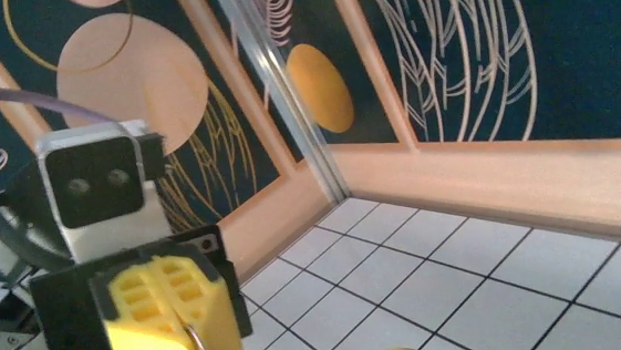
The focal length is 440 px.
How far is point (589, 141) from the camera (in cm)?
46.1
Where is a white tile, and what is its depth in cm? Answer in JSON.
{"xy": [503, 318], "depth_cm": 46.8}
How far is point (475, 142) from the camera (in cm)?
58.7
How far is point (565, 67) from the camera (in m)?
0.434
